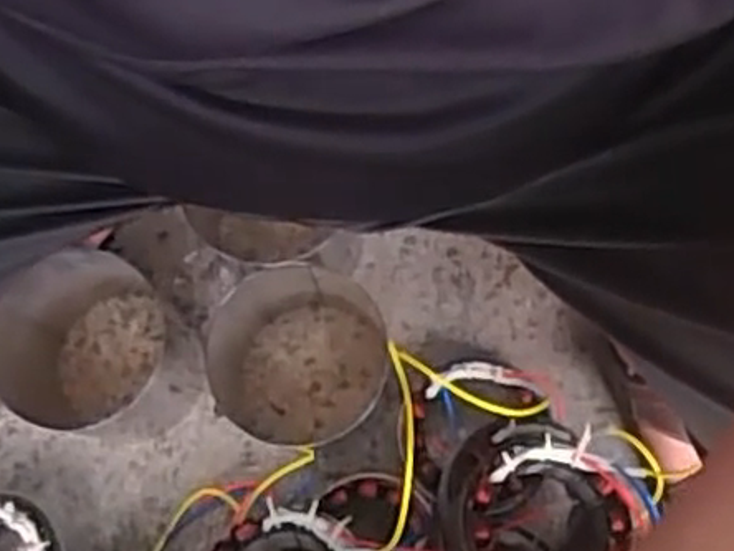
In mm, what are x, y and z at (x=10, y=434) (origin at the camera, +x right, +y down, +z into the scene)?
(-282, 125, 857)

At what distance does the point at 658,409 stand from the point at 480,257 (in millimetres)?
188

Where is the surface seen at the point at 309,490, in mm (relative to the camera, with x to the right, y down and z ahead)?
(-44, 165, 828)

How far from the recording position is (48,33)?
36.8cm

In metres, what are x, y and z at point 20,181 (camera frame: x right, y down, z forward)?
(-0.173, -0.047, 0.536)

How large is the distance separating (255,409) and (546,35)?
0.564m

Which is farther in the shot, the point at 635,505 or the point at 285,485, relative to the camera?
the point at 285,485

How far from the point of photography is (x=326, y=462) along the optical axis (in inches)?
32.74

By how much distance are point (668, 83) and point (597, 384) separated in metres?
0.445

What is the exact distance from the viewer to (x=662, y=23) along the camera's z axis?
0.326 meters

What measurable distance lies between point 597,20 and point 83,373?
2.083 feet

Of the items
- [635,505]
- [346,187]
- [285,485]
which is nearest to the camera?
[346,187]

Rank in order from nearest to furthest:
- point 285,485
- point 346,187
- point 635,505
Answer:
point 346,187 < point 635,505 < point 285,485

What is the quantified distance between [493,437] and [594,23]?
1.517ft

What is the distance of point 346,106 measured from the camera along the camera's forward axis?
38.5cm

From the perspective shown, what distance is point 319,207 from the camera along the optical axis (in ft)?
1.451

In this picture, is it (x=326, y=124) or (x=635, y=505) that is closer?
(x=326, y=124)

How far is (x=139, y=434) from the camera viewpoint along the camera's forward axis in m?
0.849

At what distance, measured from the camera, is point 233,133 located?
1.272ft

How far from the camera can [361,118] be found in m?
0.388

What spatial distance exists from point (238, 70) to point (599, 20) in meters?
0.120

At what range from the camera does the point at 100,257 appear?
0.758 m
